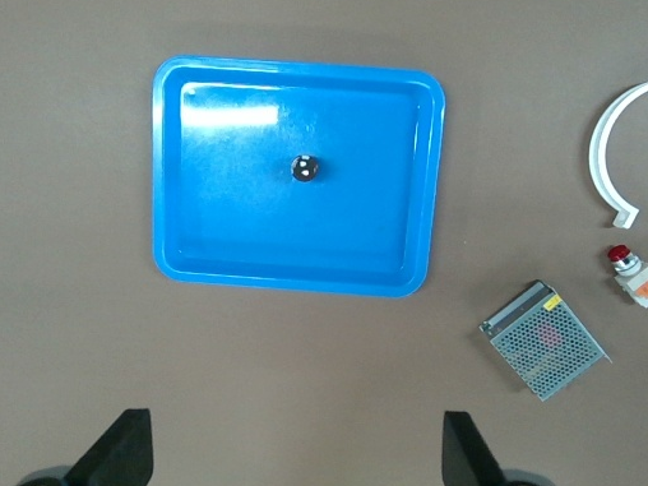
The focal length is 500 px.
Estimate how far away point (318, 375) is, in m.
0.662
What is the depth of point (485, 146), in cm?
59.8
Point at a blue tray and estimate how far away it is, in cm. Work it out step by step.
Pixel: (251, 213)
Endpoints: (153, 164), (435, 186)
Size in the image = √((435 − 153)² + (186 − 164)²) = 283 px
Real size ≈ 33.3 cm
Depth = focal length × real size ÷ size in the image = 500 × 33.3 ÷ 283 = 58.8 cm
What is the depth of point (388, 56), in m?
0.579
